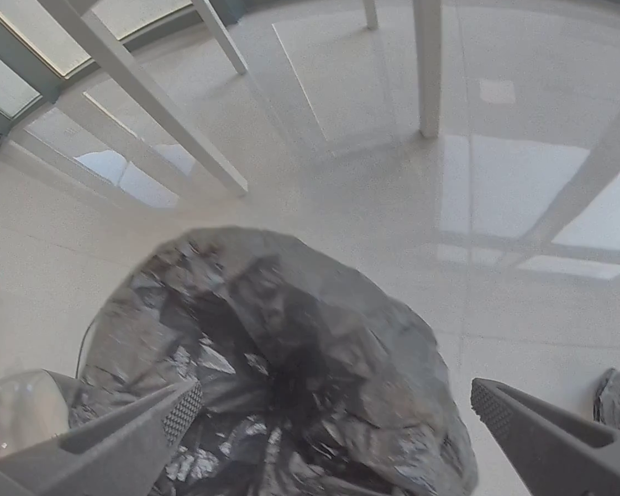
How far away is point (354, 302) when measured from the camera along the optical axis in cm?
12.4

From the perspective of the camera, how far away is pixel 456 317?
12.48 inches

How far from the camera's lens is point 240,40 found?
70.9 cm

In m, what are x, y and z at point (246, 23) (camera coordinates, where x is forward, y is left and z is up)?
(0.743, 0.210, 0.695)

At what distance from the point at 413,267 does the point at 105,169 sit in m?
0.845

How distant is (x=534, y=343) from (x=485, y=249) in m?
0.134

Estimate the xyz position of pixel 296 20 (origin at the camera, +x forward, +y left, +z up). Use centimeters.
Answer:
(65.8, 4.7, 62.1)

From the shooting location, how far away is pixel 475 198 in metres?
0.356

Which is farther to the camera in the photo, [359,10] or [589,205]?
[359,10]

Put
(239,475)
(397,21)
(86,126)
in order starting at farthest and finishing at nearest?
(86,126) > (397,21) > (239,475)

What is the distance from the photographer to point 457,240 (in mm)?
347

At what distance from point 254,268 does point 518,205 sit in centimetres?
36.8

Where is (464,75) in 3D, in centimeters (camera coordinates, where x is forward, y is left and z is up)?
(42.9, -27.8, 31.6)

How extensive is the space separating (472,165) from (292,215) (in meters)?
0.285

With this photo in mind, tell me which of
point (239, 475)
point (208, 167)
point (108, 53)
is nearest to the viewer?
point (239, 475)

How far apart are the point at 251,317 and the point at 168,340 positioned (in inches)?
2.55

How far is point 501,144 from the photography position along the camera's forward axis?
36.6 centimetres

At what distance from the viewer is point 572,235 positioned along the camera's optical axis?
290 mm

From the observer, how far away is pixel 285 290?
0.140m

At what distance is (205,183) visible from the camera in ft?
1.767

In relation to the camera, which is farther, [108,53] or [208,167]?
[208,167]

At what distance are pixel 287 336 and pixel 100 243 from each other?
0.672 metres

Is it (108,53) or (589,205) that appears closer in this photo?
(108,53)
